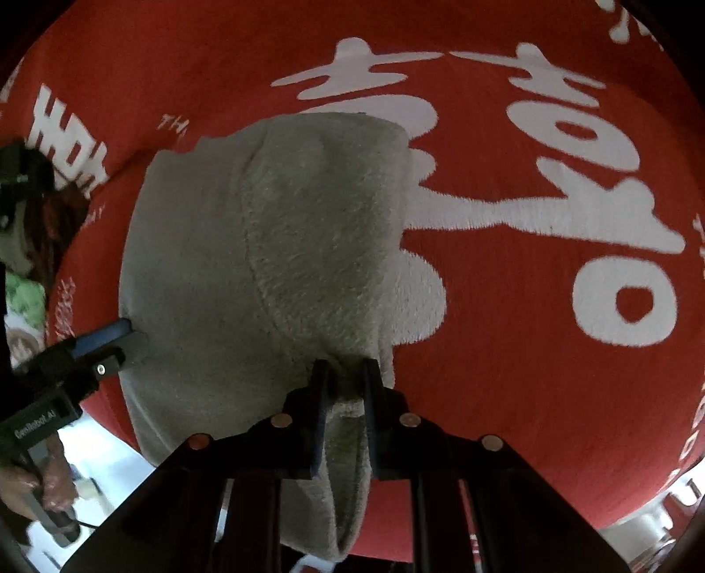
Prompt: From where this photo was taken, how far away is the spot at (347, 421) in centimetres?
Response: 12.6 cm.

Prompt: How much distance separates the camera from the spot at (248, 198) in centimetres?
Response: 14.0 cm.

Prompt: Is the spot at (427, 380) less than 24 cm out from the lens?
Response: Yes.

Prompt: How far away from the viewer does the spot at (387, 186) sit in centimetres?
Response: 12.6 cm.

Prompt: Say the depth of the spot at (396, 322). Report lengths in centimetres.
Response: 15.2 cm.

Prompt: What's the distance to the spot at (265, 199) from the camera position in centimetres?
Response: 13.8 cm.

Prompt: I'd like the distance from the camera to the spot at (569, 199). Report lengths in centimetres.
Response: 12.8 cm.

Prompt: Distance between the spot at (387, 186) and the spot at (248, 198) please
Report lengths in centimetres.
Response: 7.7 cm.

